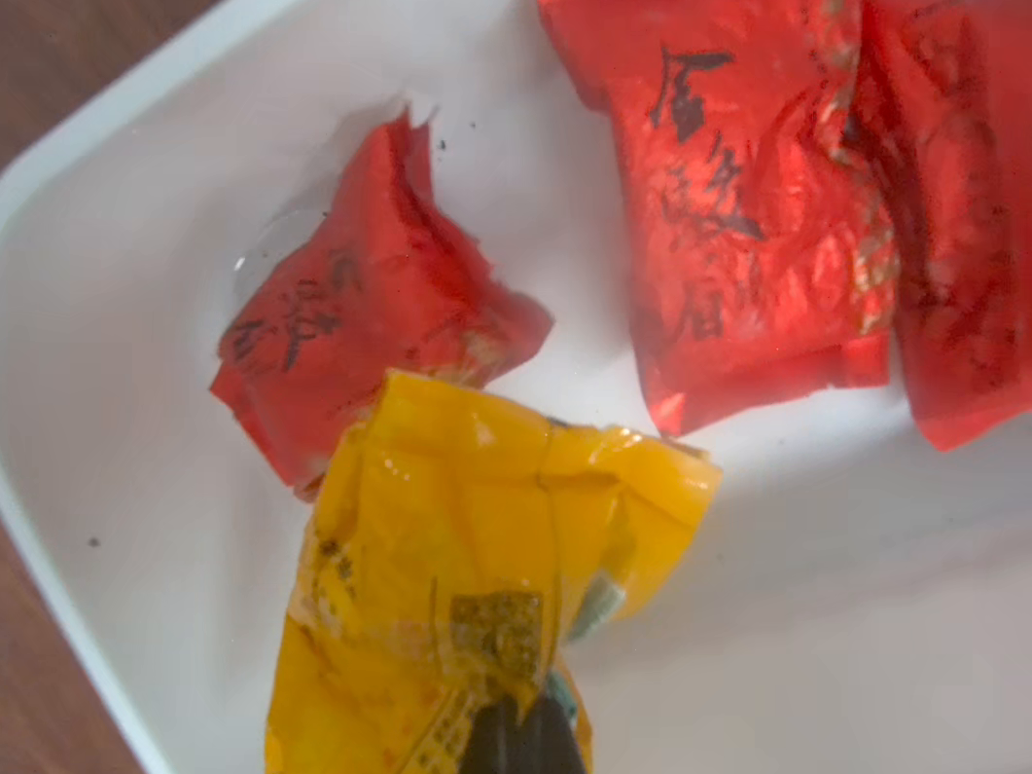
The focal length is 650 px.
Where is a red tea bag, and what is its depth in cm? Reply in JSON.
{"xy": [384, 296], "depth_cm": 13.6}
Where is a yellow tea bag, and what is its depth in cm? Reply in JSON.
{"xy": [423, 624], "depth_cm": 8.9}
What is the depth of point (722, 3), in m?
0.113
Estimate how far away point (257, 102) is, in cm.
12.9
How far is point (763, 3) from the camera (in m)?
0.112
